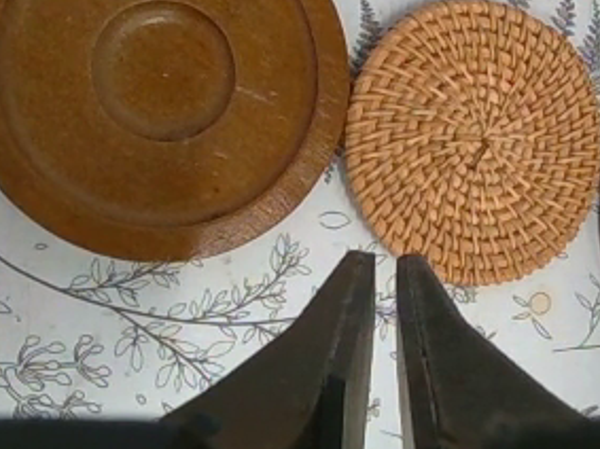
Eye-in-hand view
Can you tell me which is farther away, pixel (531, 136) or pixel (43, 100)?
pixel (531, 136)
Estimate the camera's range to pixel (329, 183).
around 26.4 cm
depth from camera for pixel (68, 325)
around 24.4 cm
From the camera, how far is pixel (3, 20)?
around 22.6 cm
